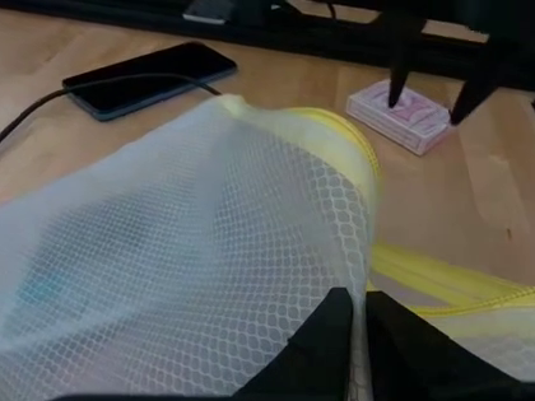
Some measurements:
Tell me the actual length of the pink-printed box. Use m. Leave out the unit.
0.097

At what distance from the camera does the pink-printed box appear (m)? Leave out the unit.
0.391

